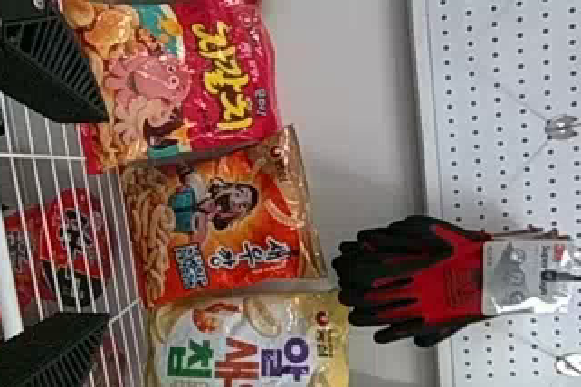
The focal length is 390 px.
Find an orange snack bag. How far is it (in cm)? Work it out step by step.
Pixel: (223, 234)
Edge pixels: (133, 239), (307, 202)
Size in pixels = √((307 - 133)² + (239 - 202)²) = 178 px
Actual size ≈ 20.2 cm
Distance from the camera = focal length · actual size / size in pixels = 390 · 20.2 / 178 = 44.3 cm
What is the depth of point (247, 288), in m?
0.48
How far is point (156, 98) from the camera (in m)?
0.39
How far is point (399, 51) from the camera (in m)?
0.46
